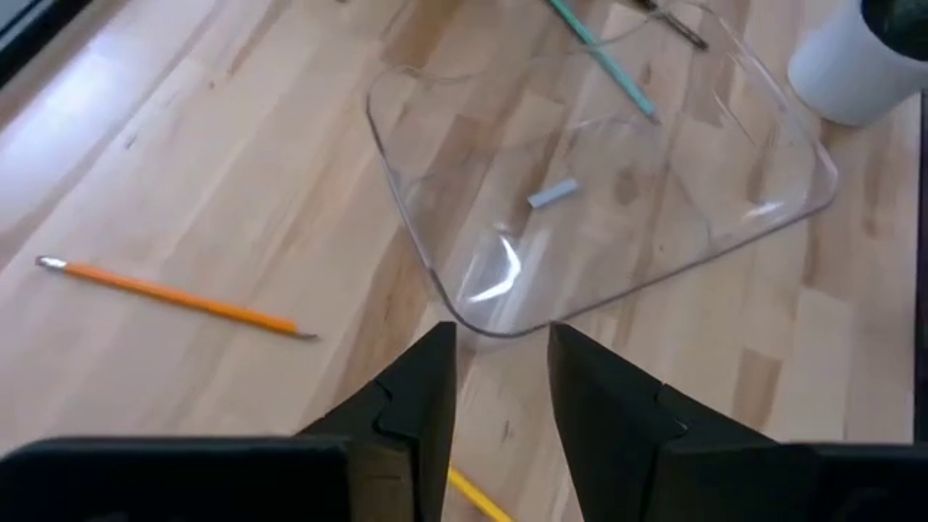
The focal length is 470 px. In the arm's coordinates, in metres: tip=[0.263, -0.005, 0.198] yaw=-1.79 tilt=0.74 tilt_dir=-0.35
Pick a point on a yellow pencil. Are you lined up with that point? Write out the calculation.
Yellow pencil: at (174, 295)
Spot straight below the gripper: (448, 418)
Gap right in the image ≈ -0.186 m
Gap up in the image ≈ 0.078 m
Image right, in the arm's axes = (cos(yaw), sin(yaw)) = (cos(-1.79), sin(-1.79)) = (-0.217, -0.976)
Image up, in the arm's axes = (-sin(yaw), cos(yaw)) = (0.976, -0.217)
Move = gap right · image right + gap up · image up = -0.186 · (-0.217, -0.976) + 0.078 · (0.976, -0.217) = (0.116, 0.165) m
Goal = tip + move = (0.263, -0.005) + (0.116, 0.165) = (0.379, 0.160) m
Length of the move = √(0.116² + 0.165²) = 0.202 m
Lined up (within 0.02 m)? 0.202 ≥ 0.02, so no
